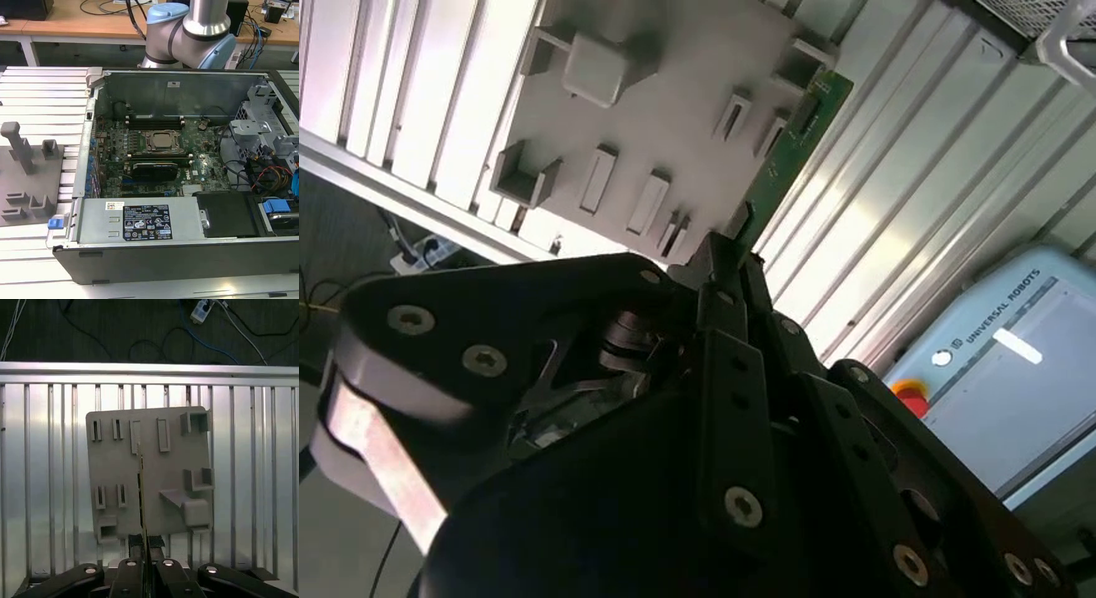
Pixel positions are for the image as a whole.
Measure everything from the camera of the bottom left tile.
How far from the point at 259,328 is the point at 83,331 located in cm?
94.5

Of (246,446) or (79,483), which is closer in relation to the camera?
(79,483)

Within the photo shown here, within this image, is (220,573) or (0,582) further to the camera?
(0,582)

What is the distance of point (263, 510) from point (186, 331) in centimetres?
112.7

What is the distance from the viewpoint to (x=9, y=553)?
1.279 feet

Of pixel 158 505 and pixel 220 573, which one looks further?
pixel 158 505

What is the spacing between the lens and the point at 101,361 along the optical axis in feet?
4.091

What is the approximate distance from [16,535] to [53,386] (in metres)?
0.260

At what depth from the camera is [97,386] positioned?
1.389ft

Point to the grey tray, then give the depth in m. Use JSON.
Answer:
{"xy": [118, 461], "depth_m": 0.414}

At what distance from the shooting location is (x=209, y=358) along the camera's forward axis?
133.5 centimetres

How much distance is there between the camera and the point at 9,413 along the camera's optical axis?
39.5 cm

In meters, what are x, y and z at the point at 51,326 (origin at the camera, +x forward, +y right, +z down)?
(1.215, -0.498, -0.623)

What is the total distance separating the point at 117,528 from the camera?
0.412 metres

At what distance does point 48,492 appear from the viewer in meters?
0.402

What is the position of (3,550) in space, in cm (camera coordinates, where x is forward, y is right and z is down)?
(39.2, -24.6, 17.2)

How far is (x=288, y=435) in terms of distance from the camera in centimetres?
47.1

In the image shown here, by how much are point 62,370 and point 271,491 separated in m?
0.429
